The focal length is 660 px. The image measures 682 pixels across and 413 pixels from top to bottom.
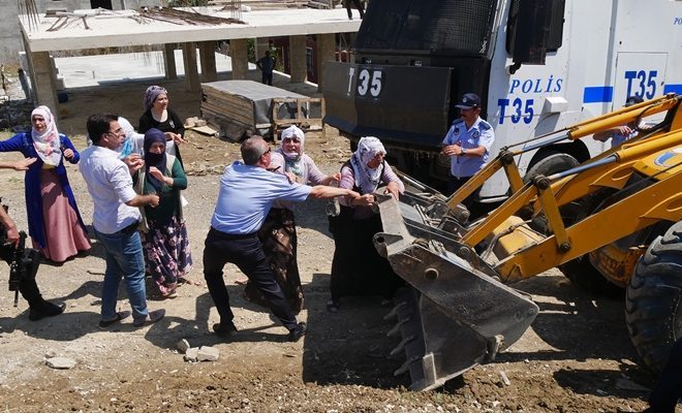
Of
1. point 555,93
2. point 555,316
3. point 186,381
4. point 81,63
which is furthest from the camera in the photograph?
point 81,63

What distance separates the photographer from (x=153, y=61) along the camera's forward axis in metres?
25.2

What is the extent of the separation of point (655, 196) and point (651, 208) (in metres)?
0.07

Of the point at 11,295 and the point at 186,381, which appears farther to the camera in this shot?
the point at 11,295

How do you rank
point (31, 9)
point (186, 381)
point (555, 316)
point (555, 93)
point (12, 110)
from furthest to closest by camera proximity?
point (12, 110) → point (31, 9) → point (555, 93) → point (555, 316) → point (186, 381)

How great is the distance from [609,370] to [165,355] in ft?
10.0

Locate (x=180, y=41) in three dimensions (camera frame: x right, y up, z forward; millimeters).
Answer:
(-3457, 3546, 14109)

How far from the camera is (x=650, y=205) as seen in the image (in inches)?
159

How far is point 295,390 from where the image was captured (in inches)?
163

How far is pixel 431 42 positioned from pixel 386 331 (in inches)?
111

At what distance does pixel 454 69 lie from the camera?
595cm

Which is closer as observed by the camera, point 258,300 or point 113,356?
point 113,356

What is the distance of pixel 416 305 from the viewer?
4.68 meters

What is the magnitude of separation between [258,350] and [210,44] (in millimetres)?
14354

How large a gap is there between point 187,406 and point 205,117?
10.6m

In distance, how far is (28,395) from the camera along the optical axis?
4152 mm

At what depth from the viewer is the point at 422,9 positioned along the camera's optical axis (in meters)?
6.31

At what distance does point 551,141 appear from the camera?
516 centimetres

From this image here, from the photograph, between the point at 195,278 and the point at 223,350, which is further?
the point at 195,278

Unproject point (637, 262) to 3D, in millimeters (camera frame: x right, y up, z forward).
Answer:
(1899, -361, 4207)

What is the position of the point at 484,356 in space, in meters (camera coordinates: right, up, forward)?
(0.85, -0.89, 3.90)

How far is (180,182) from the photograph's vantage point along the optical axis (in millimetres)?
5352

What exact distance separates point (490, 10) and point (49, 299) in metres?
4.60
